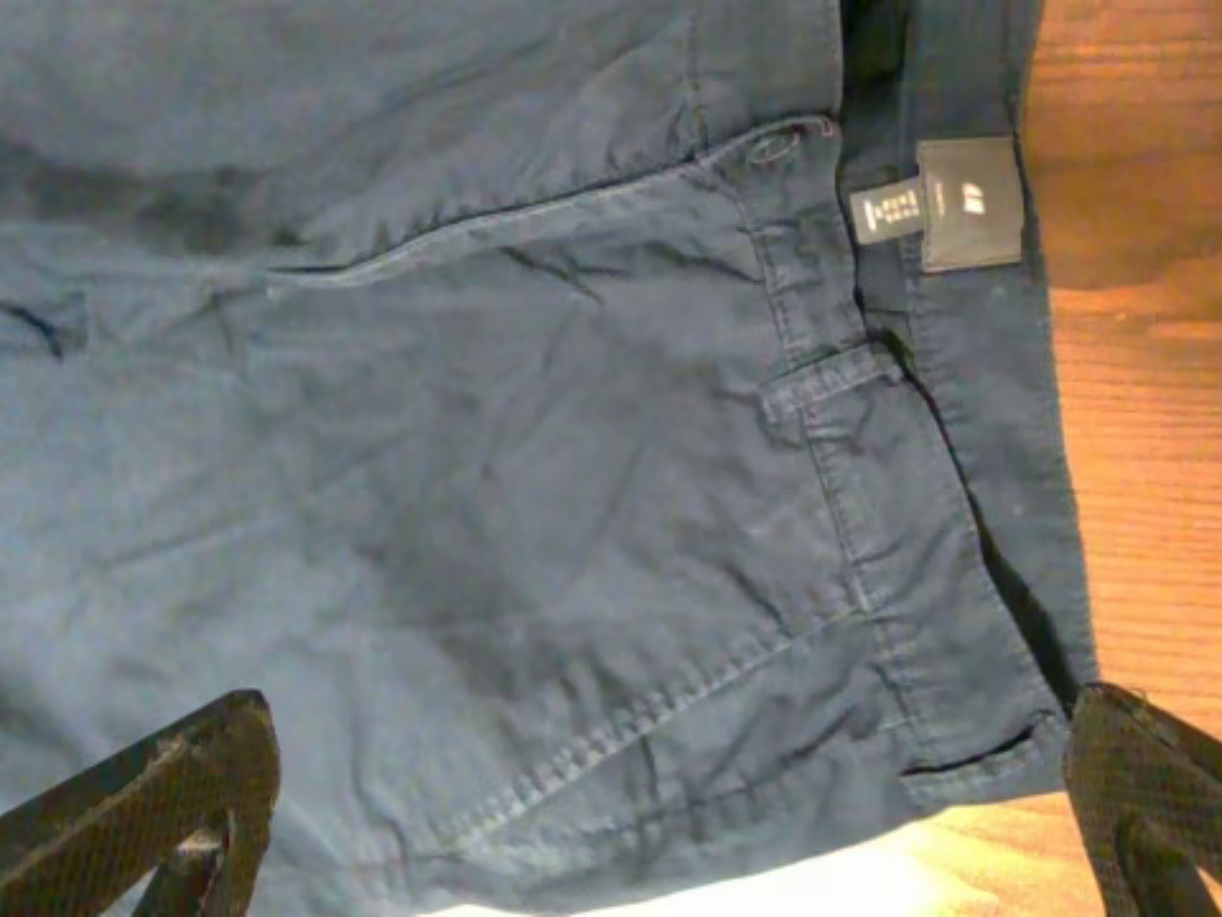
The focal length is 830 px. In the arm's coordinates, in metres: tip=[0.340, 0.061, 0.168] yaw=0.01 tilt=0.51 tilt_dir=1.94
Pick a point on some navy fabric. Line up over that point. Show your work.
Navy fabric: at (421, 411)
Going straight down, the gripper lands at: (771, 587)
Gap right in the image ≈ -0.123 m
Gap up in the image ≈ 0.059 m
Image right, in the arm's axes = (cos(yaw), sin(yaw)) = (cos(0.01), sin(0.01)) = (1.000, 0.010)
Image up, in the arm's axes = (-sin(yaw), cos(yaw)) = (-0.010, 1.000)
Move = gap right × image right + gap up × image up = -0.123 × (1.000, 0.010) + 0.059 × (-0.010, 1.000) = (-0.124, 0.058) m
Goal = tip + move = (0.340, 0.061) + (-0.124, 0.058) = (0.216, 0.119) m
Distance to move = √((-0.124)² + 0.058²) = 0.137 m
Lined up before moving (within 0.02 m)? 0.137 ≥ 0.02, so no
